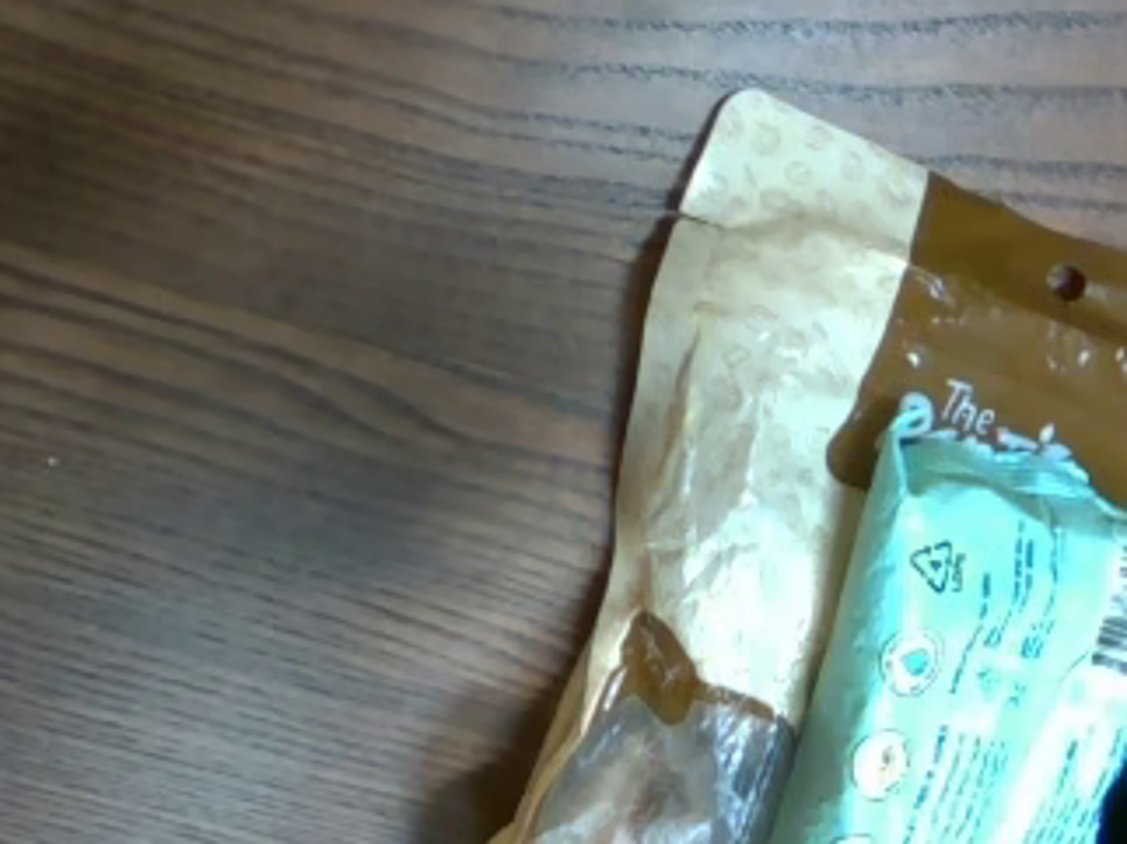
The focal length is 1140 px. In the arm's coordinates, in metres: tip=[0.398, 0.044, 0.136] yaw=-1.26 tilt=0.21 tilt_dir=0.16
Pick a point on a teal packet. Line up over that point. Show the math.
Teal packet: at (1023, 600)
Where the gripper would land: (478, 381)
Error right in the picture ≈ 0.098 m
Error up in the picture ≈ -0.031 m
Picture right, in the arm's axes = (cos(yaw), sin(yaw)) = (cos(-1.26), sin(-1.26)) = (0.306, -0.952)
Picture up, in the arm's axes = (-sin(yaw), cos(yaw)) = (0.952, 0.306)
Move = error right · picture right + error up · picture up = 0.098 · (0.306, -0.952) + (-0.031) · (0.952, 0.306) = (0.000, -0.103) m
Goal = tip + move = (0.398, 0.044) + (0.000, -0.103) = (0.398, -0.059) m
Length of the move = √(0.000² + (-0.103)²) = 0.103 m
Lined up before moving (within 0.02 m)? 0.103 ≥ 0.02, so no
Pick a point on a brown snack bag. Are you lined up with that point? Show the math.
Brown snack bag: at (873, 302)
Where the gripper would land: (478, 381)
Error right in the picture ≈ 0.075 m
Error up in the picture ≈ 0.020 m
Picture right, in the arm's axes = (cos(yaw), sin(yaw)) = (cos(-1.26), sin(-1.26)) = (0.306, -0.952)
Picture up, in the arm's axes = (-sin(yaw), cos(yaw)) = (0.952, 0.306)
Move = error right · picture right + error up · picture up = 0.075 · (0.306, -0.952) + 0.020 · (0.952, 0.306) = (0.042, -0.065) m
Goal = tip + move = (0.398, 0.044) + (0.042, -0.065) = (0.440, -0.021) m
Length of the move = √(0.042² + (-0.065)²) = 0.077 m
Lined up (within 0.02 m)? 0.077 ≥ 0.02, so no
